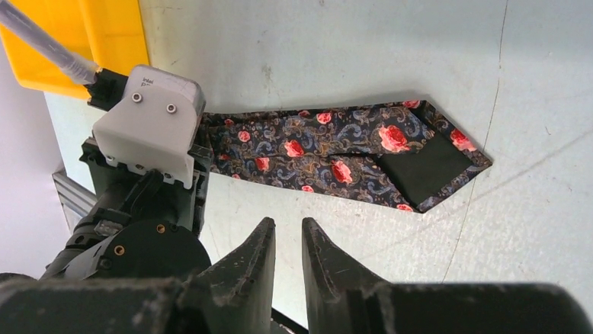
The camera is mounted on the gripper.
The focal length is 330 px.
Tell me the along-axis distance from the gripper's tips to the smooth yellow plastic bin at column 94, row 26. Approximately 21.6 centimeters.
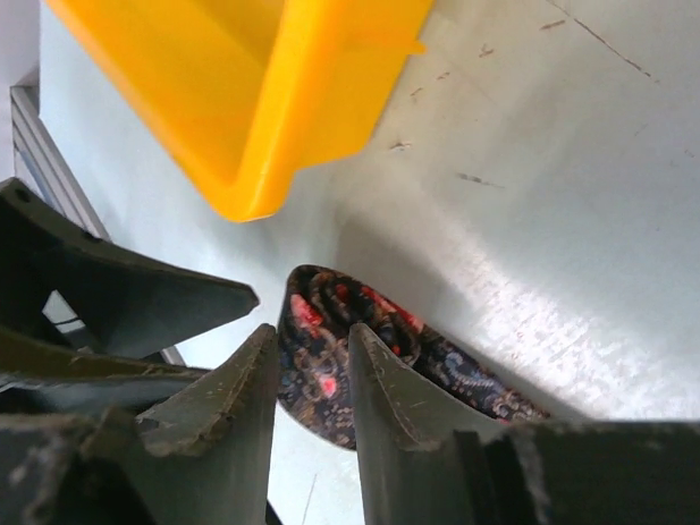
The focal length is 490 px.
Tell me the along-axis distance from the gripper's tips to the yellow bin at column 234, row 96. Approximately 9.3 centimeters.
